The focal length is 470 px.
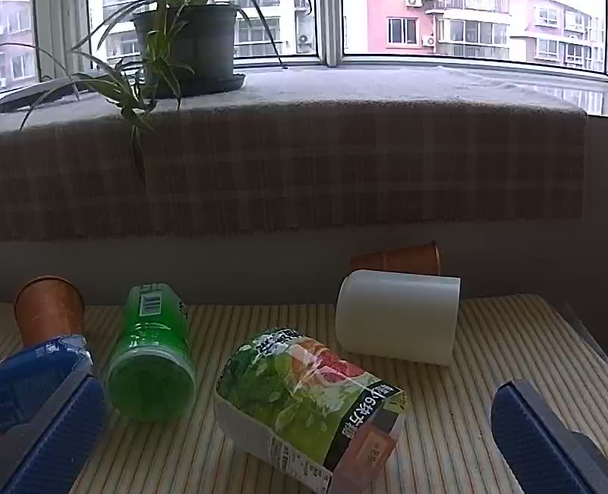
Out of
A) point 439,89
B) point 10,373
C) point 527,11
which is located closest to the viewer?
point 10,373

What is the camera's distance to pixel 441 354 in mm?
350

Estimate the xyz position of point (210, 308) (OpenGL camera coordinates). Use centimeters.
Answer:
(-9.5, -6.3, -46.7)

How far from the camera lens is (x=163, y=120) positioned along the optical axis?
1.441ft

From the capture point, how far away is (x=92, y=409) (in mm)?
99

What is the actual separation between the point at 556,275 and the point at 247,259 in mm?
375

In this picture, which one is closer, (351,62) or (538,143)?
(538,143)

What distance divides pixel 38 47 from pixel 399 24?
96.3 cm

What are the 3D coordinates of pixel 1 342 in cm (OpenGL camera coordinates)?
(-30.9, -9.9, -39.9)

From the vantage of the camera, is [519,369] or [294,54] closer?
[519,369]

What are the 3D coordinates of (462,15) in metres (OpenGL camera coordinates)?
(0.441, 0.635, -1.123)

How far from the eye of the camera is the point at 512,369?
0.361m

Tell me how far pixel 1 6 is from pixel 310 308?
1.018 meters

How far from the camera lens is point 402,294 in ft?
1.177

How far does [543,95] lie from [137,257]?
53.0 cm

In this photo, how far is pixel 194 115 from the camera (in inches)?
17.32

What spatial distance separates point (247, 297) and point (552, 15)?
1239 mm

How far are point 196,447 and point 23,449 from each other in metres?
0.252

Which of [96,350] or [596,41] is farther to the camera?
[596,41]

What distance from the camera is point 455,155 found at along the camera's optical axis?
1.513 feet

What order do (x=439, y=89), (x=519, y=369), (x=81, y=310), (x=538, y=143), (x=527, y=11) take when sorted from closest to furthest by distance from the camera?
(x=519, y=369) → (x=81, y=310) → (x=538, y=143) → (x=439, y=89) → (x=527, y=11)

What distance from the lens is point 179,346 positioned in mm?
325

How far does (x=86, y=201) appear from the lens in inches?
18.53
